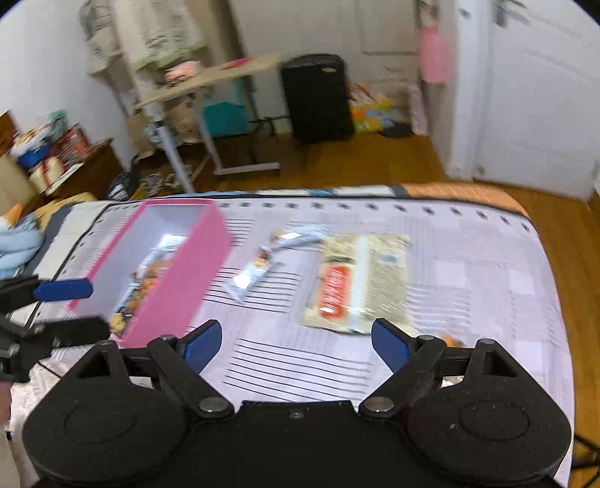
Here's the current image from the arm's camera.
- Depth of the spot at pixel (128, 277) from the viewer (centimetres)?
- ~50.7 centimetres
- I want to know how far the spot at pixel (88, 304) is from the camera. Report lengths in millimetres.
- ~418 millimetres
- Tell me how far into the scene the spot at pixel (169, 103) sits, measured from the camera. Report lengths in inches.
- ~51.8 inches
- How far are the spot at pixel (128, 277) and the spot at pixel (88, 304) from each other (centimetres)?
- ~11.0 centimetres
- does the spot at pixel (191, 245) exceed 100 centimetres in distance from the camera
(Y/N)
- N
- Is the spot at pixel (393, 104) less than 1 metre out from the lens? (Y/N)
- N
